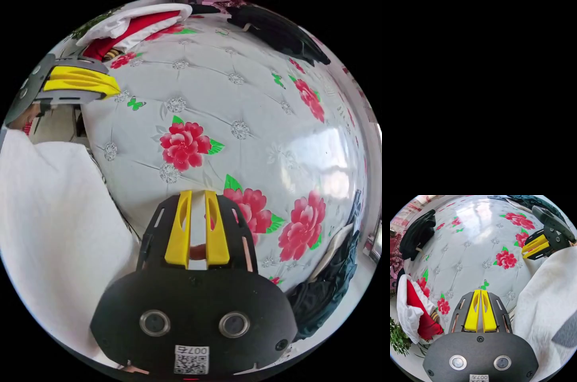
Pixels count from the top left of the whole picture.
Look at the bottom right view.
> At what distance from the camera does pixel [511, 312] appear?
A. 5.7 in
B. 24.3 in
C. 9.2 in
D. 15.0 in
C
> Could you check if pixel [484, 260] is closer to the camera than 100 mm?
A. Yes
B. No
B
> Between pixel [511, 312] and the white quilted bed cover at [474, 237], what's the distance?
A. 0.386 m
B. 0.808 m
A
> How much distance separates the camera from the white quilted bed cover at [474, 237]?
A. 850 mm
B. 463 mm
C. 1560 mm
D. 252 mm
D
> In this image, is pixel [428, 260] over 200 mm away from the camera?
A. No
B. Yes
B
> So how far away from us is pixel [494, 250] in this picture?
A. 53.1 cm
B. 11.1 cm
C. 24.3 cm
C
